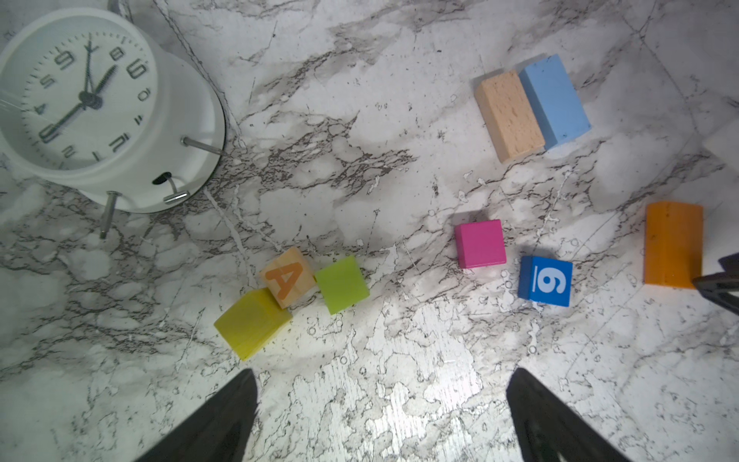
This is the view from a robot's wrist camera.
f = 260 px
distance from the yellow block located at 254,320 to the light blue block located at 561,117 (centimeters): 25.3
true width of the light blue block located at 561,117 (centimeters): 3.3
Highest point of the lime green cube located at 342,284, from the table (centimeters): 1.5
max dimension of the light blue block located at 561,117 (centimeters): 6.0
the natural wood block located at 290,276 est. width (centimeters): 3.1
